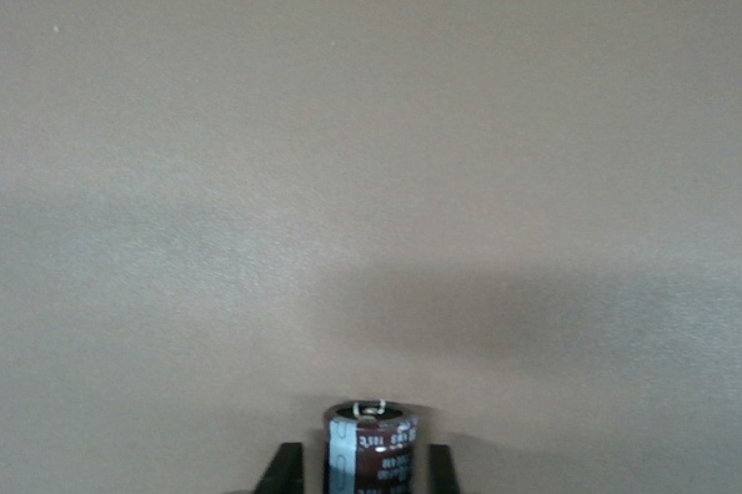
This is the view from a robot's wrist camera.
- How much should the end effector move right or left, up or down, and forward or back to get to the dark cylindrical capacitor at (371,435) in cm? Number only. Count left and up and forward as positive.
= -0.4, +2.5, -1.9
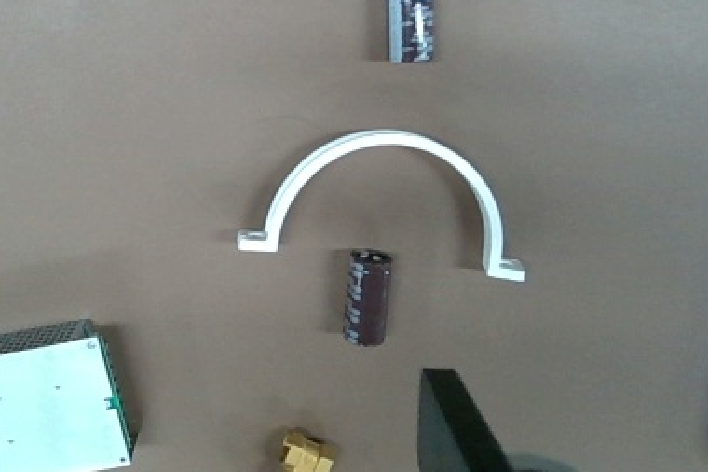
- How much should the end effector move right or left, up or down, and forward or back to get to the electrolytic capacitor at (408,6) in cm? Number only. Positive means left and up and forward.
= -11.1, +11.8, +31.3
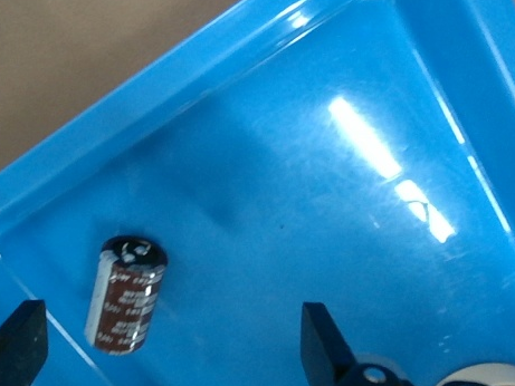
- How much should the end effector move right or left, up or down, and forward or back to get to the dark brown cylindrical electrolytic capacitor in cm? Number only. Positive means left and up and forward.
= +1.9, +1.7, +2.4
